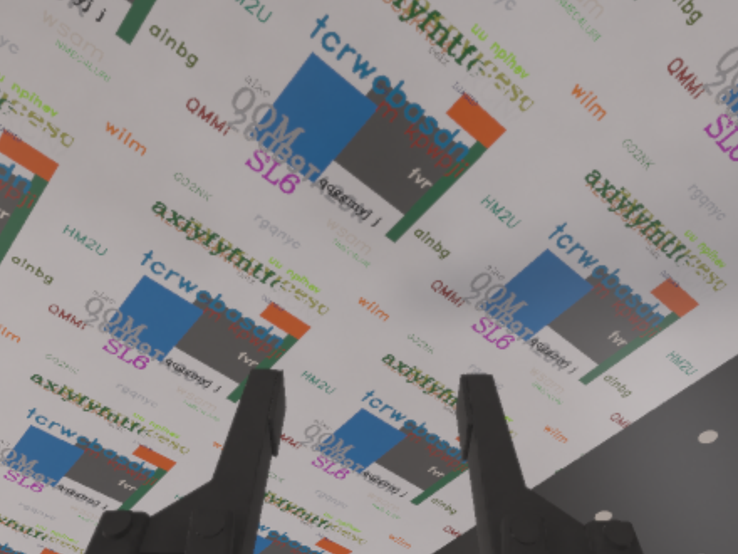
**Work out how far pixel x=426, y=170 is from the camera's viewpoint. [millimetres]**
It's 130 mm away.

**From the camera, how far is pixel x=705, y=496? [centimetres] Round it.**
Its depth is about 19 cm.

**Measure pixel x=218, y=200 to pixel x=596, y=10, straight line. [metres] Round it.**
Roughly 0.09 m.

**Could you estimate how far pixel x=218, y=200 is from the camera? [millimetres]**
Somewhere near 136 mm.

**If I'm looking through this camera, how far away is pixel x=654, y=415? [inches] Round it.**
I'd estimate 7 in.

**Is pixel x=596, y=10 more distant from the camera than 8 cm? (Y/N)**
Y.

